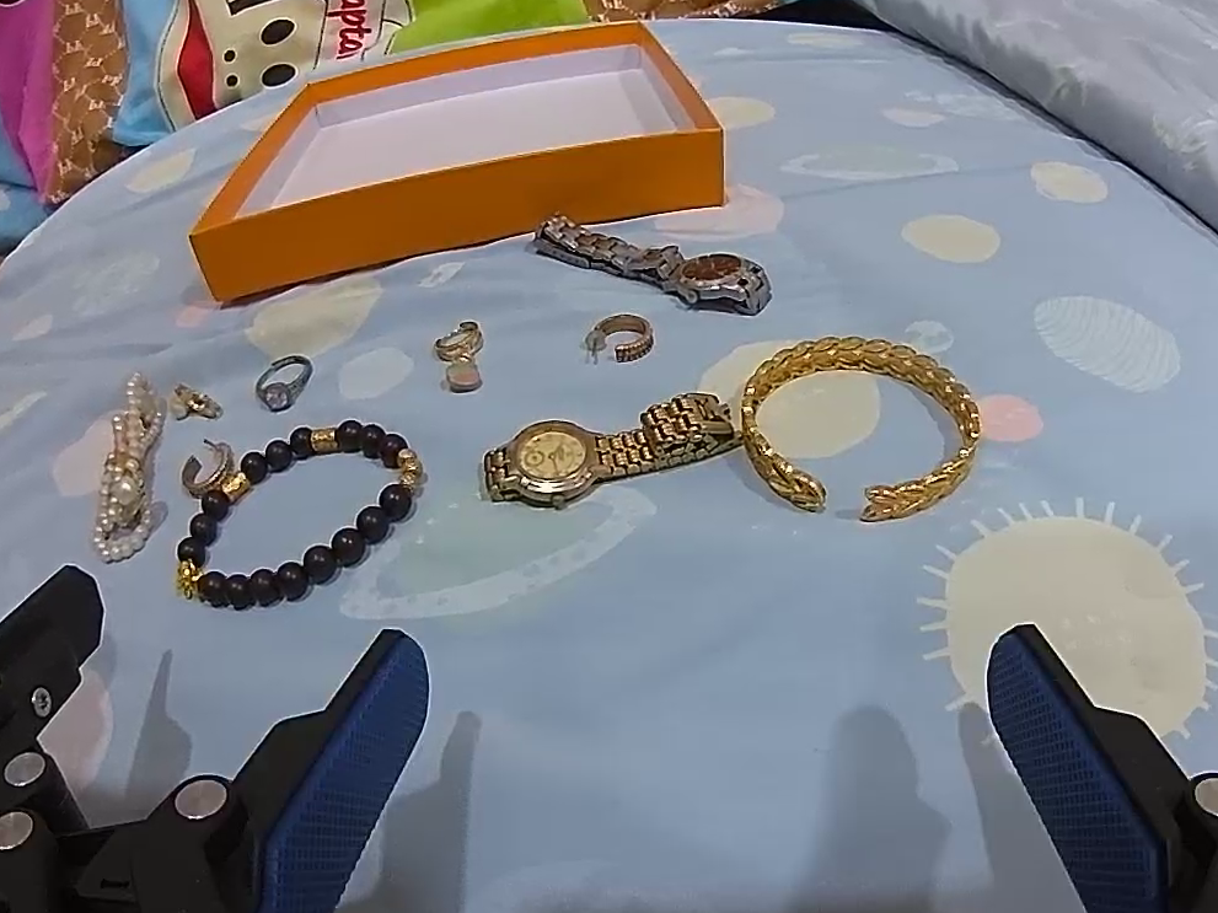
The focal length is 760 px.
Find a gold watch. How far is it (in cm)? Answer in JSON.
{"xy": [552, 461], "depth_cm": 17.8}
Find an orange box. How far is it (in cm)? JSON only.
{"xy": [361, 129], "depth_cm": 38.2}
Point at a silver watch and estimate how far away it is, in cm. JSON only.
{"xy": [709, 278], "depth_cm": 22.9}
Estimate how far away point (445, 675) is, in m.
0.143
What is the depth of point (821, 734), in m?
0.132
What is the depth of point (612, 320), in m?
0.222
